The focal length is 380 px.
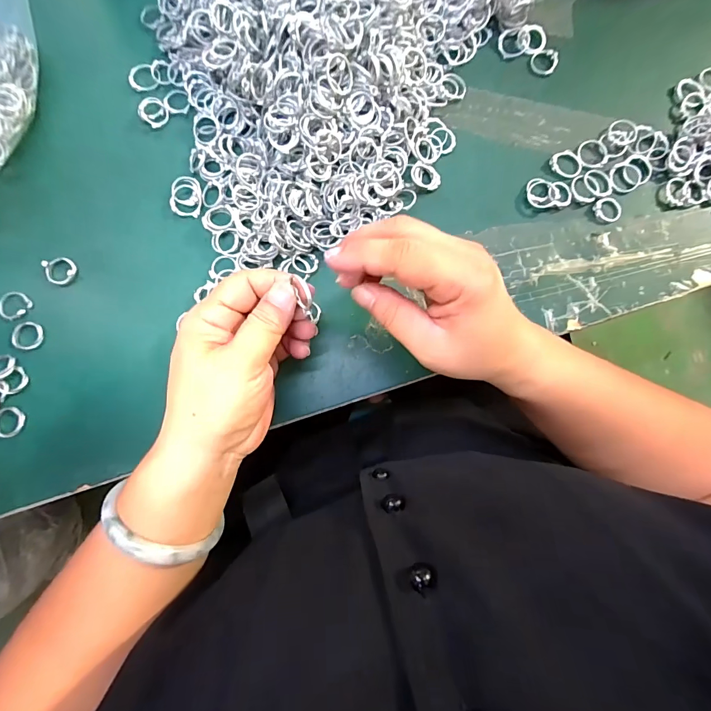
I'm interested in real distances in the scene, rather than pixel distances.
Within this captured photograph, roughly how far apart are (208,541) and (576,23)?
48.9 centimetres

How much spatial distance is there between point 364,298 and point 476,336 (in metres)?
0.064

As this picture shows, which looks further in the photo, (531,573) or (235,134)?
(235,134)

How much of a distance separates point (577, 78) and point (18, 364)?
19.56 inches

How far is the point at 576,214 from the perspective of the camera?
0.302m

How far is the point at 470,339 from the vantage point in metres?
0.197

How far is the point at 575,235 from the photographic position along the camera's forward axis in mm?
299

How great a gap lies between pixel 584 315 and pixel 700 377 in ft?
3.555

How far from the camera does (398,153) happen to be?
0.957 ft

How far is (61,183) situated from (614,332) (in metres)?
1.190

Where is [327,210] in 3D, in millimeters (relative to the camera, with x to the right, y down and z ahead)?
(-21, -112, 293)

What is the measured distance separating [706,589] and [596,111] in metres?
0.343

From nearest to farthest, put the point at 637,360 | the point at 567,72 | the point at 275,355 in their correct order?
the point at 275,355
the point at 567,72
the point at 637,360

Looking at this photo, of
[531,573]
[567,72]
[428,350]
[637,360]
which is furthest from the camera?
[637,360]

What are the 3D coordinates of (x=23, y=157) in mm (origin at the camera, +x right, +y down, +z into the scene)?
(-272, -162, 309)

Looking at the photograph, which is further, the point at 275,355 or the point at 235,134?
the point at 235,134

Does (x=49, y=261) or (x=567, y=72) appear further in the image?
(x=567, y=72)

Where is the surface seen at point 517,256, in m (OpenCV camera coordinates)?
(0.126, -0.076, 0.293)

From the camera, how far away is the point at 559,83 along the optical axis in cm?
31.6

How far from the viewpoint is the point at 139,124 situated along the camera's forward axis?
0.306 metres

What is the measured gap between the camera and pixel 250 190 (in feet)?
0.955

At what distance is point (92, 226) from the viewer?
0.997 feet

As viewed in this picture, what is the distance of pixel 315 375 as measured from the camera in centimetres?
28.5
